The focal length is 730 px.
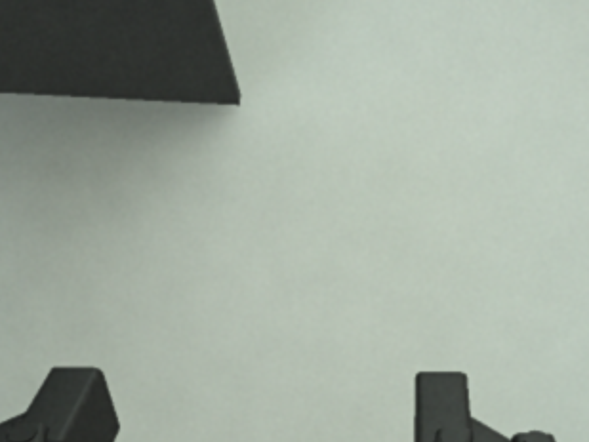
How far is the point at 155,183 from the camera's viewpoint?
4.044 ft

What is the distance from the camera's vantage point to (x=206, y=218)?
1215 mm

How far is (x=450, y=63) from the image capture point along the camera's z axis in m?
1.264

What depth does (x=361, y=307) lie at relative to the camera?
116.7cm

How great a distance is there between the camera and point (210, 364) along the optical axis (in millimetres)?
1156

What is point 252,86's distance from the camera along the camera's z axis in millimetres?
1267

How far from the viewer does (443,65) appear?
126.4 cm

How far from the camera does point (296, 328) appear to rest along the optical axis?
1164mm

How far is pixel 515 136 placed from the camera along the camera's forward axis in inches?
48.32
